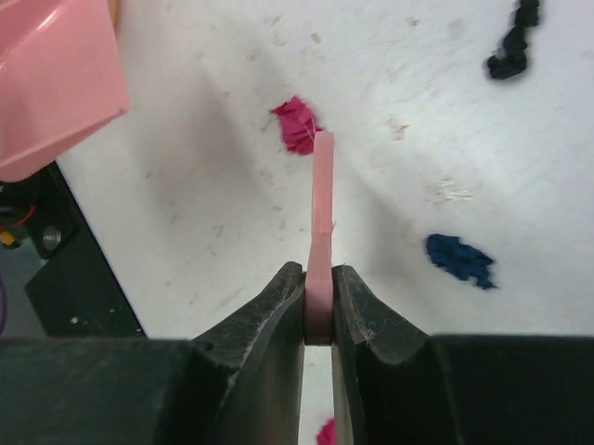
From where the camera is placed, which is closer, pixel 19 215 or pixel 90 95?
pixel 90 95

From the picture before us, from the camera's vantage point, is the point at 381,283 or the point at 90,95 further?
the point at 381,283

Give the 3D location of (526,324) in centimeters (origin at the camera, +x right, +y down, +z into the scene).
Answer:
(18.0, 8.0, 30.2)

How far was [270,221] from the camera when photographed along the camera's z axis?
40.2 centimetres

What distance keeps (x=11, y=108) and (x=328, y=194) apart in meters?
0.265

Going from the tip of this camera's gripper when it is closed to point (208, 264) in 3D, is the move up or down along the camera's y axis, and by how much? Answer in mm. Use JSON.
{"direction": "down", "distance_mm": 26}

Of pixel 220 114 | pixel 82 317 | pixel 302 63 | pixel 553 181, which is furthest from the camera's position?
pixel 82 317

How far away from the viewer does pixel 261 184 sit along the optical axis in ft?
1.335

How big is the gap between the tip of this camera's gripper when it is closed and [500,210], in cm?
22.8

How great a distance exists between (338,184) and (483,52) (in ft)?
0.540

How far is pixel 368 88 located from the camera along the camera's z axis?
36.3 cm

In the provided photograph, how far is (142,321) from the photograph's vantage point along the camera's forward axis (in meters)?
0.468

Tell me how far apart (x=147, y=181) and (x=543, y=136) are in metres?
0.402

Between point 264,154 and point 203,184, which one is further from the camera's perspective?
point 203,184

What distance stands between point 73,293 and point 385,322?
0.522m

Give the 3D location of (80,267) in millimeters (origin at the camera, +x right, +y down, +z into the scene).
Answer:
(-263, 55, 509)

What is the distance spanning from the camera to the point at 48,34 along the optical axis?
306mm

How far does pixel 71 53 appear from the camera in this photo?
0.293m

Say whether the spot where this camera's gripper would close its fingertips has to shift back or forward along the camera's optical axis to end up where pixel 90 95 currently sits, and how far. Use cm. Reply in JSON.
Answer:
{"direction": "forward", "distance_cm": 12.7}

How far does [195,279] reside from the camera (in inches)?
17.28

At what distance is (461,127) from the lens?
12.87 inches

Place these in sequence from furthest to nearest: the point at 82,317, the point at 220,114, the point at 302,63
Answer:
1. the point at 82,317
2. the point at 220,114
3. the point at 302,63

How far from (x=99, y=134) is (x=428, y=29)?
1.294 ft

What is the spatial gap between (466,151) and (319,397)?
0.257 m

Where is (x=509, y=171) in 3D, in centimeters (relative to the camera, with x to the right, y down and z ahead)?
(17.0, -4.1, 31.1)

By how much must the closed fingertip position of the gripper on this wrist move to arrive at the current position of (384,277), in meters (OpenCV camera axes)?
(0.070, 0.031, 0.202)

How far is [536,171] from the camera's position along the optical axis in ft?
0.990
